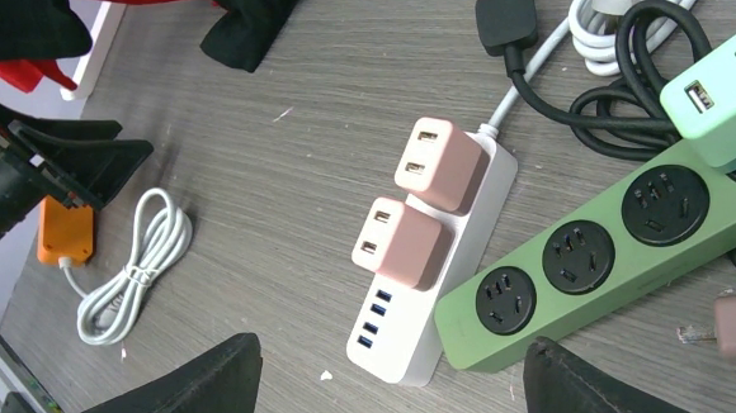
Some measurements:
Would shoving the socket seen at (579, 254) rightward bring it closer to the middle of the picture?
no
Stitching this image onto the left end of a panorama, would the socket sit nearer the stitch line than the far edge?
yes
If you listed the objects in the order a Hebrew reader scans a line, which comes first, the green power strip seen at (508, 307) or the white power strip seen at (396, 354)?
the green power strip
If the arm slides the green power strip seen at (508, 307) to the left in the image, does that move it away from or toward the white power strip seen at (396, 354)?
toward
